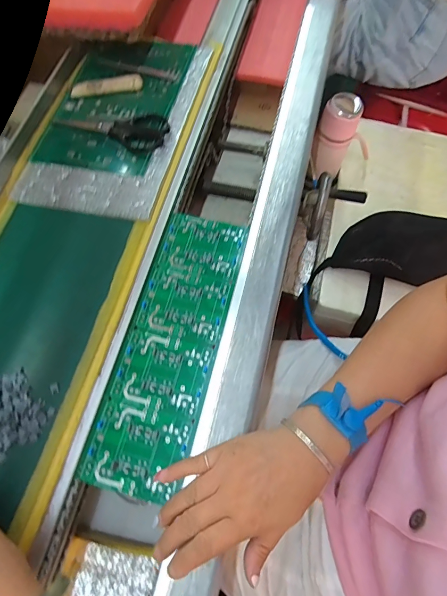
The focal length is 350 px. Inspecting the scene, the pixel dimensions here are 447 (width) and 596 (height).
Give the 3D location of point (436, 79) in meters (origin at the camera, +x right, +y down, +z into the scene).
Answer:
(0.492, -0.506, 0.819)

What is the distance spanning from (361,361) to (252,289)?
0.410ft

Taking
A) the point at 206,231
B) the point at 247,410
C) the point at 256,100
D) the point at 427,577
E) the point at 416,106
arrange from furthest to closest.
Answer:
the point at 416,106, the point at 256,100, the point at 206,231, the point at 247,410, the point at 427,577

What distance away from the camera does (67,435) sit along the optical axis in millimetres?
319

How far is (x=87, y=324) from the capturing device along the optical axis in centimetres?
36.4

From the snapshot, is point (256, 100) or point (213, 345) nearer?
point (213, 345)

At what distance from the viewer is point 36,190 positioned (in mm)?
427

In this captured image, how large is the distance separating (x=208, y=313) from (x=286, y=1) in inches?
24.27

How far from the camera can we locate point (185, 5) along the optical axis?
26.72 inches

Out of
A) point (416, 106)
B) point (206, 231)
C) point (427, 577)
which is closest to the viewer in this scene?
point (427, 577)

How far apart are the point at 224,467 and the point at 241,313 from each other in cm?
14.0

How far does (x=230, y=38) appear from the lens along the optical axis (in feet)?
1.751

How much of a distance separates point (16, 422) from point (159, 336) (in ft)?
0.484

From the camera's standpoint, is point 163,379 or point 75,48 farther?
point 75,48

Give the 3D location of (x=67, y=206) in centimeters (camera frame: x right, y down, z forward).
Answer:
(-18.3, -10.7, 41.3)

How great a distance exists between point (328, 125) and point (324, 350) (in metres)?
0.378

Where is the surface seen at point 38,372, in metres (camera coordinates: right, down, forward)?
(-0.177, 0.071, 0.338)

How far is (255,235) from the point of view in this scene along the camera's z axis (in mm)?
397

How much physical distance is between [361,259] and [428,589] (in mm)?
446

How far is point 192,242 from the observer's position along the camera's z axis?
1.323 ft

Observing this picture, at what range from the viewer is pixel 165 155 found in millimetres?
434

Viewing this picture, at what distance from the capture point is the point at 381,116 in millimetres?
950
